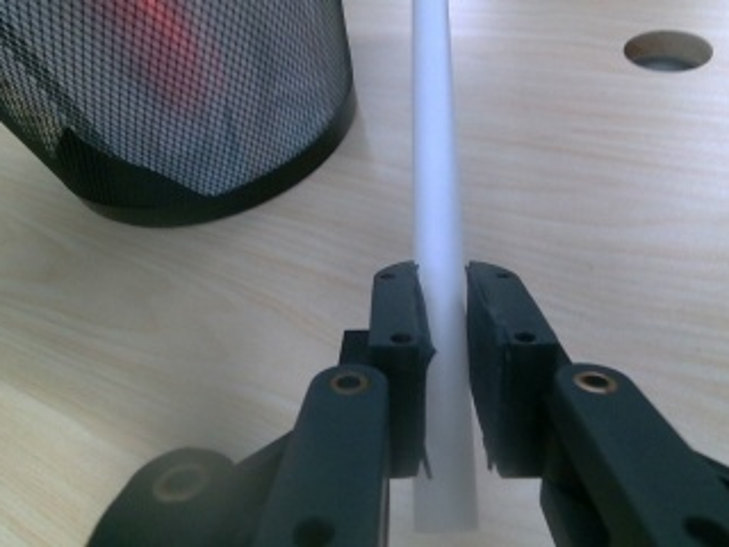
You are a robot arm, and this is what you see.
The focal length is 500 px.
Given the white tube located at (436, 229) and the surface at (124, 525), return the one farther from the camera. The white tube located at (436, 229)
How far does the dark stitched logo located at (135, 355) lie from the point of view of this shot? I can't answer that: there isn't a dark stitched logo in the photo.
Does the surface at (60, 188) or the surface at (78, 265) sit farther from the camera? The surface at (60, 188)
